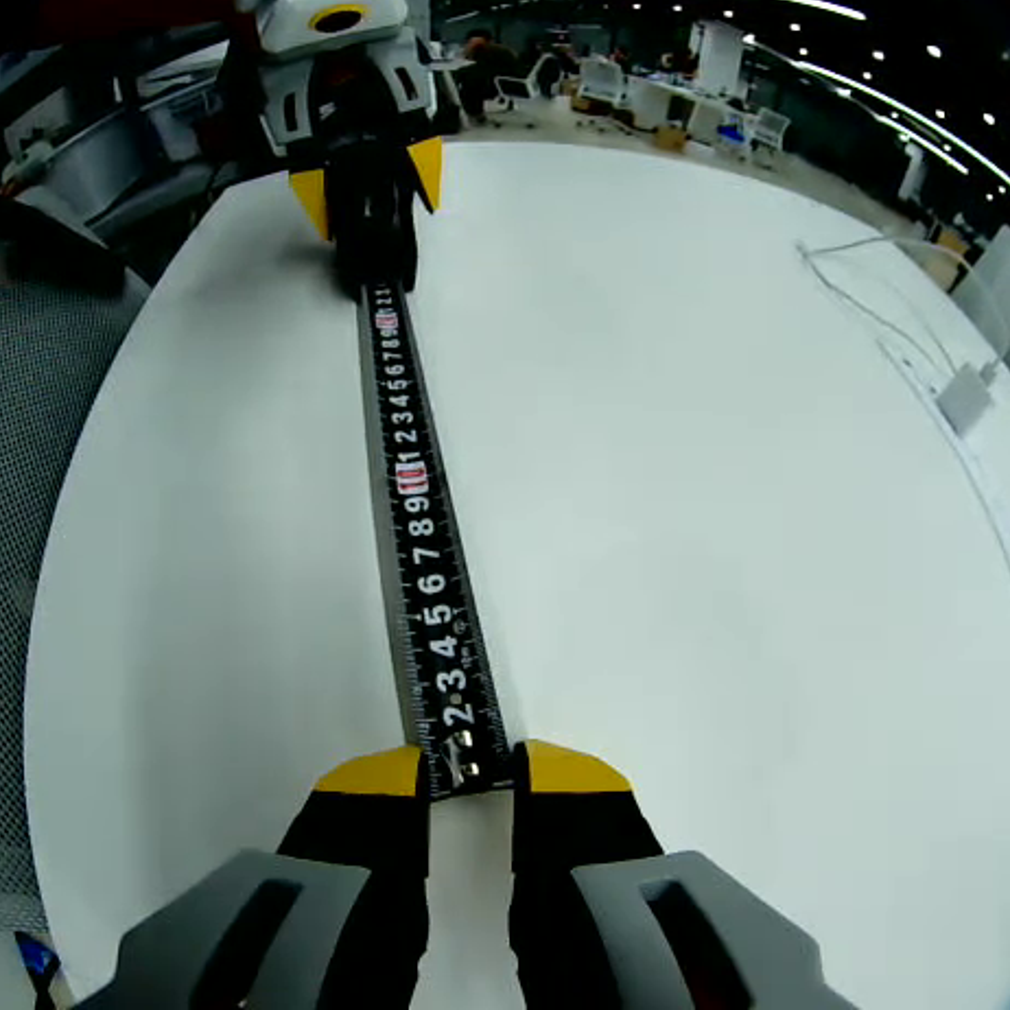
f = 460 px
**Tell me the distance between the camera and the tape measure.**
11.5 centimetres.

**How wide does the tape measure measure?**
2.4 centimetres.

